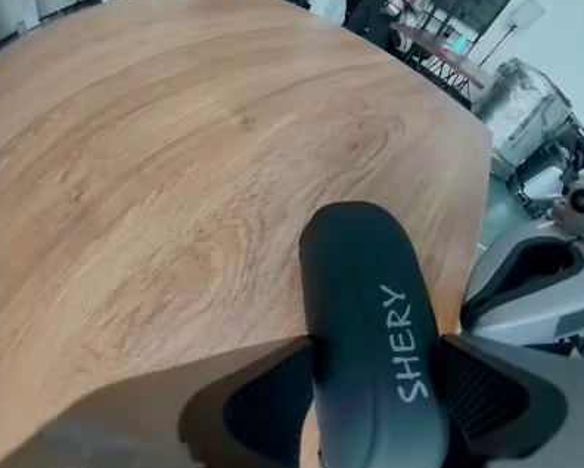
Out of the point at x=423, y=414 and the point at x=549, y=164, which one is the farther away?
The point at x=549, y=164
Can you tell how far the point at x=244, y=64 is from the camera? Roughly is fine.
0.25 m
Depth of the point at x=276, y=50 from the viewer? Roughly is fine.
0.28 m
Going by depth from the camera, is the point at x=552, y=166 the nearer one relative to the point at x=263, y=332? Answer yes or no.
No
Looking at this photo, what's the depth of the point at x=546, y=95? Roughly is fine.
0.78 m
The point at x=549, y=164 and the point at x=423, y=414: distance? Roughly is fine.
2.54 m
